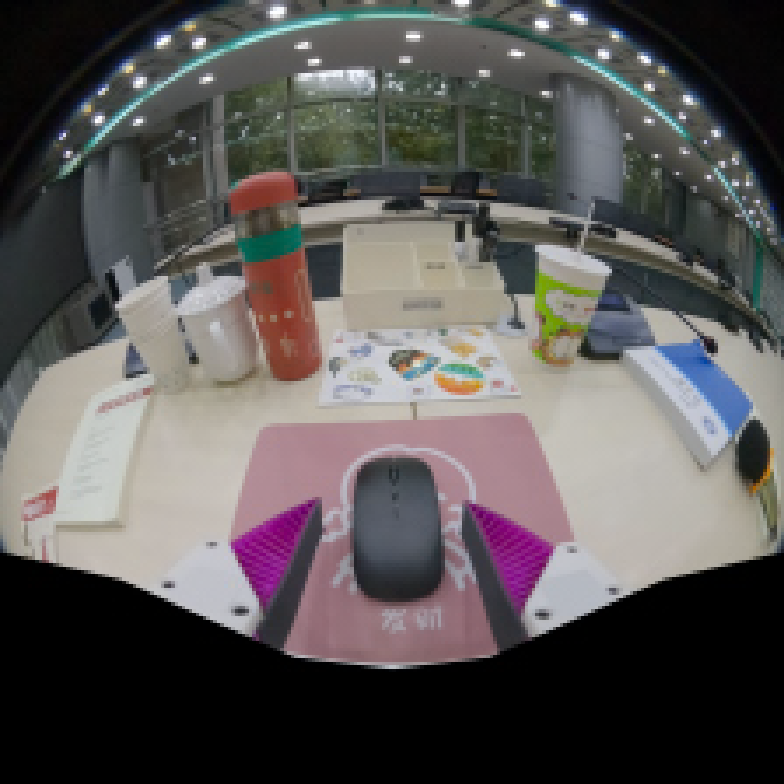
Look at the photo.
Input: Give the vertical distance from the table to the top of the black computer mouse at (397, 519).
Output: 0.028m
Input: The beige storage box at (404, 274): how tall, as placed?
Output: 0.114m
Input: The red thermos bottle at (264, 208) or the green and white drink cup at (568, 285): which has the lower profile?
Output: The green and white drink cup
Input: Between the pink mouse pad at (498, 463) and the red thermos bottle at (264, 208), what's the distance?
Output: 0.299m
